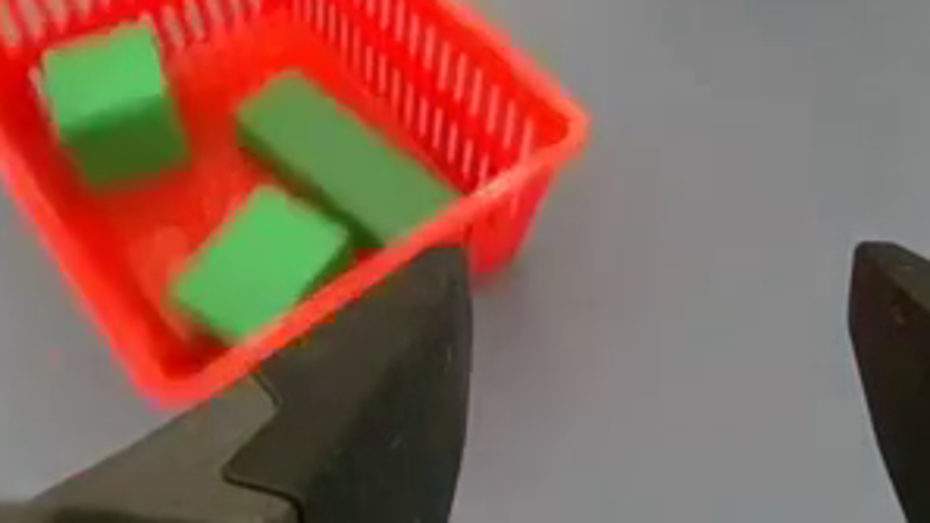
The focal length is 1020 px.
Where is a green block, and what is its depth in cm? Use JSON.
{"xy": [111, 111], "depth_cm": 27.2}
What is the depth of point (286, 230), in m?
0.256
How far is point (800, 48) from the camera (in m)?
0.341
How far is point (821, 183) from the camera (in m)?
0.305
